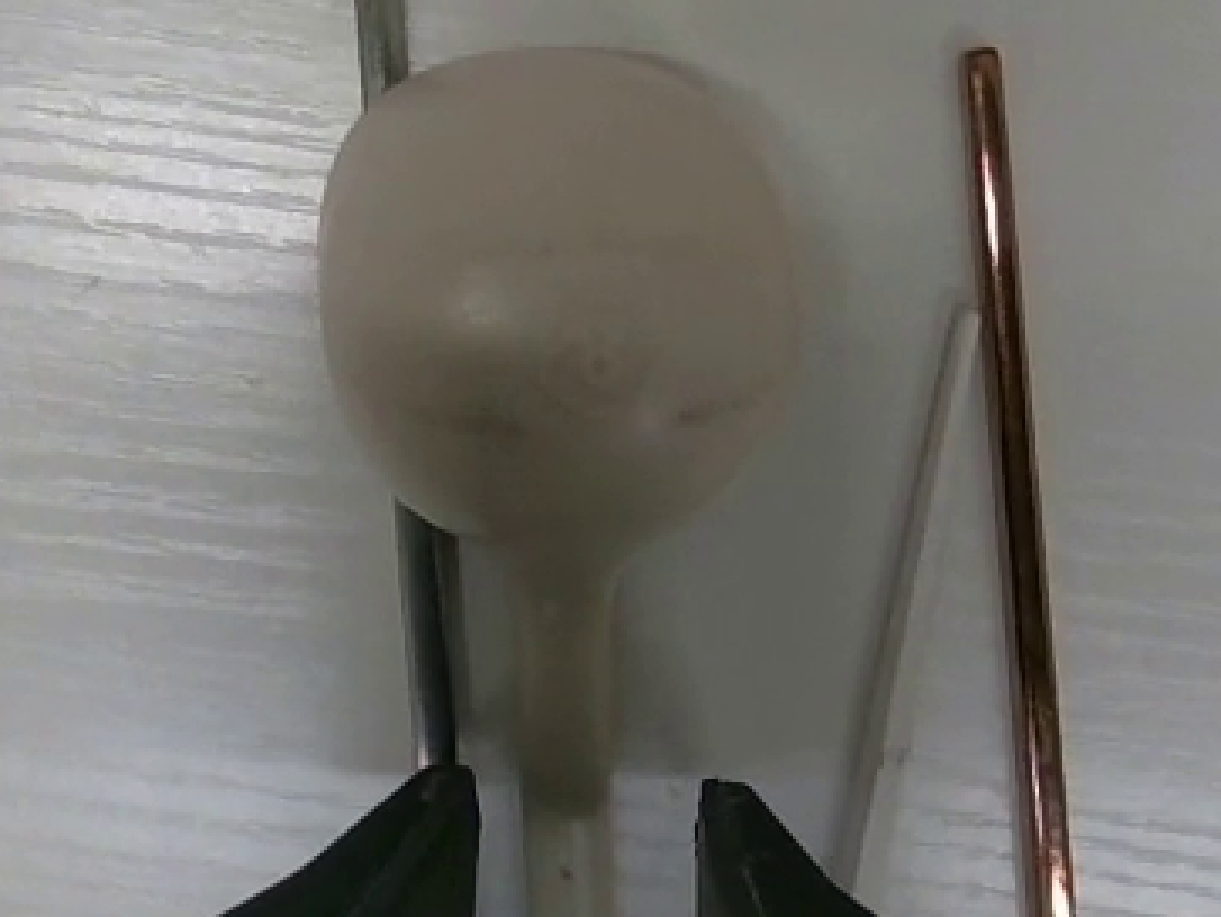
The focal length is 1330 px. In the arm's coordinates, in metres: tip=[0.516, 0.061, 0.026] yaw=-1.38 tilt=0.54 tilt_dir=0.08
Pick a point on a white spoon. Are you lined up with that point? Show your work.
White spoon: at (551, 244)
Spot straight below the gripper: (576, 785)
Error right in the picture ≈ -0.002 m
Error up in the picture ≈ 0.060 m
Picture right, in the arm's axes = (cos(yaw), sin(yaw)) = (cos(-1.38), sin(-1.38)) = (0.190, -0.982)
Picture up, in the arm's axes = (-sin(yaw), cos(yaw)) = (0.982, 0.190)
Move = error right * picture right + error up * picture up = -0.002 * (0.190, -0.982) + 0.060 * (0.982, 0.190) = (0.059, 0.013) m
Goal = tip + move = (0.516, 0.061) + (0.059, 0.013) = (0.575, 0.074) m
Distance to move = sqrt(0.059^2 + 0.013^2) = 0.060 m
Lined up (within 0.02 m)? 0.060 >= 0.02, so no
